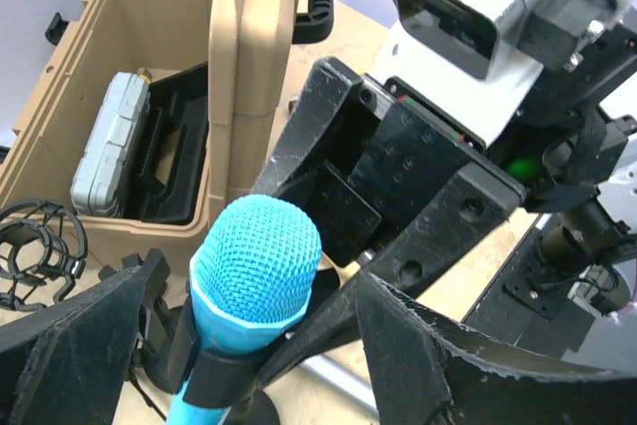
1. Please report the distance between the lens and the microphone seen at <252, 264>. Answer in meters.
0.135 meters
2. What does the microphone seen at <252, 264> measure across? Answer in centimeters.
4.8 centimeters
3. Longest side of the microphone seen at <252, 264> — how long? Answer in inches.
2.6 inches
